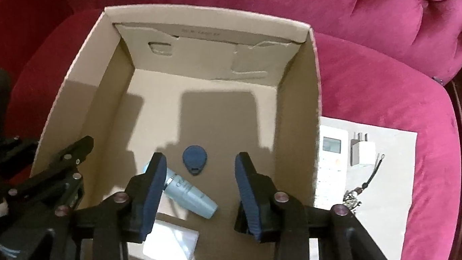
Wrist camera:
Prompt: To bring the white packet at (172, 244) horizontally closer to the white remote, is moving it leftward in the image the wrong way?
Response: yes

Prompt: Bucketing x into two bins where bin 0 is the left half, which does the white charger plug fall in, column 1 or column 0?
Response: column 1

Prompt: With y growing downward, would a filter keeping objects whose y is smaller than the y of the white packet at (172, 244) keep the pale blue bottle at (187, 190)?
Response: yes

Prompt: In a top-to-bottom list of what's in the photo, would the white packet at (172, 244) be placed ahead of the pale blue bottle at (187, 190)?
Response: no

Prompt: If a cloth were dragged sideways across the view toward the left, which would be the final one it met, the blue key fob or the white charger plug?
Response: the blue key fob

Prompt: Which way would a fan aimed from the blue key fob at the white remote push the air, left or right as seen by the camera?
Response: right

